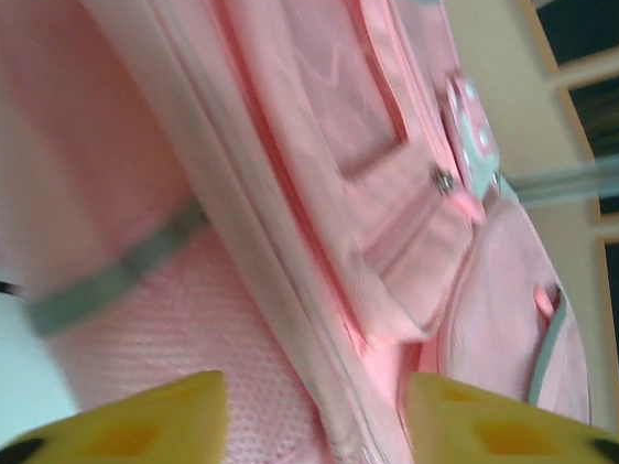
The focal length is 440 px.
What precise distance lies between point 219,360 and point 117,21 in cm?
8.5

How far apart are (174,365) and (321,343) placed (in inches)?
1.57

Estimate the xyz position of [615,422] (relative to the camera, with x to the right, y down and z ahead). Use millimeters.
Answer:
(416, 259, 585)

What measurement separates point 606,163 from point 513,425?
737 mm

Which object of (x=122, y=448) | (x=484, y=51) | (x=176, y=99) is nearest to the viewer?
(x=122, y=448)

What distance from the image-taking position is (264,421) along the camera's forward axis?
0.113 metres

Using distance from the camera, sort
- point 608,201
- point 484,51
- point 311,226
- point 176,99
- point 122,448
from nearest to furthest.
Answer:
point 122,448 < point 176,99 < point 311,226 < point 484,51 < point 608,201

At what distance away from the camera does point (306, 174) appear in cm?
11.8

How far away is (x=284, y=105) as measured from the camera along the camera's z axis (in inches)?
4.60

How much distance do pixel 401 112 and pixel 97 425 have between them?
0.544 ft

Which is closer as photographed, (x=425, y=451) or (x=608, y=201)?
(x=425, y=451)

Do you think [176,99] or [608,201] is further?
[608,201]

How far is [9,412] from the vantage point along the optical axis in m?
0.152

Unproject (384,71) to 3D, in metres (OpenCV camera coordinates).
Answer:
(0.033, -0.071, 0.192)

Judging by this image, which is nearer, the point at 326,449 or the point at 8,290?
the point at 326,449

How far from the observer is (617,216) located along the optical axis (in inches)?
26.02

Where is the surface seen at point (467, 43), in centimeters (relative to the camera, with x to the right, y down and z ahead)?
(16.9, -20.2, 46.4)

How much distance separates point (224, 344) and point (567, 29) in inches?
19.28

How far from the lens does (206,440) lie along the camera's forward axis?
0.080 m

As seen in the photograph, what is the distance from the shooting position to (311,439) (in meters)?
0.113

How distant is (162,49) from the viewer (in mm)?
98

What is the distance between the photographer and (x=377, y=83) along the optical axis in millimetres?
191

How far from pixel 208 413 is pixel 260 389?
0.111 feet
